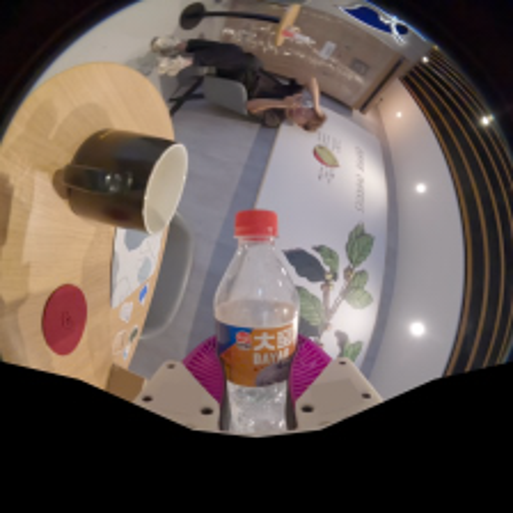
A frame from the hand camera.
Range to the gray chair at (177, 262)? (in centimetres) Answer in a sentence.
The gray chair at (177, 262) is at a depth of 108.4 cm.
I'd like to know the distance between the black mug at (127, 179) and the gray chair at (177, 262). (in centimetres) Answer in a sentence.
distance from the black mug at (127, 179) to the gray chair at (177, 262) is roughly 103.8 cm
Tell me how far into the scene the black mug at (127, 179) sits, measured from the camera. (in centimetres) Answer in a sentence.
From where the picture was taken, the black mug at (127, 179) is about 11.4 cm away.
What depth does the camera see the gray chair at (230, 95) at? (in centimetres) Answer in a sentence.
From the lens, the gray chair at (230, 95) is about 115.2 cm away.
